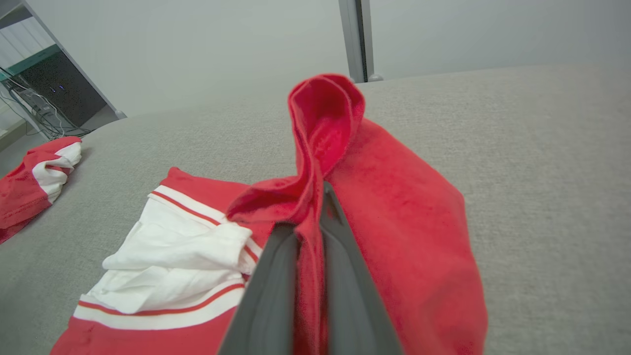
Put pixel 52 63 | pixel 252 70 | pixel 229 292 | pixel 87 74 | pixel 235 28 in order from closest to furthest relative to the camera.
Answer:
pixel 229 292, pixel 235 28, pixel 252 70, pixel 87 74, pixel 52 63

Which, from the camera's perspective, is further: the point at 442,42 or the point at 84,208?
the point at 442,42

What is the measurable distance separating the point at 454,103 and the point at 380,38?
376 mm

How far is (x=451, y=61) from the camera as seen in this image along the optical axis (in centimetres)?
55.0

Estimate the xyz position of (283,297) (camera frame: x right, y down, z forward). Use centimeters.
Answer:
(-0.8, 3.1, 6.0)

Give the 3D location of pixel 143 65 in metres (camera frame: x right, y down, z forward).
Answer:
(-0.557, -0.356, 0.770)

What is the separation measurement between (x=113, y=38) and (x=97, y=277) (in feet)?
2.75

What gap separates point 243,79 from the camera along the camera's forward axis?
0.72 metres

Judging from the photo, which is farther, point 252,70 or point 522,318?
point 252,70

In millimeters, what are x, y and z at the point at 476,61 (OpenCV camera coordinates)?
(371, -256, 534)

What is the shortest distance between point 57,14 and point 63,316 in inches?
39.04

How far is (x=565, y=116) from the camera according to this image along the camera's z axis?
0.21 meters

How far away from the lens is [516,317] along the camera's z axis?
0.12 meters

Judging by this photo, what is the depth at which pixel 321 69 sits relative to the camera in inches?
24.57

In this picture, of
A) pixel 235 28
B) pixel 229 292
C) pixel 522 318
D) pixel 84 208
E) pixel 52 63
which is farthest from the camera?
pixel 52 63

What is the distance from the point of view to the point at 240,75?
711mm

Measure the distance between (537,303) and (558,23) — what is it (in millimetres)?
607

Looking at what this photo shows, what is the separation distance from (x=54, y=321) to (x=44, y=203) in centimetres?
20.6

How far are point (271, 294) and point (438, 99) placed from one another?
291 millimetres

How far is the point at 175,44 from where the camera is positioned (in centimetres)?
68.6

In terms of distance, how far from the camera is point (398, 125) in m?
0.25

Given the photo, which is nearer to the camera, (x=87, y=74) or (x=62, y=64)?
(x=87, y=74)

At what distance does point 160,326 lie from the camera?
161 mm
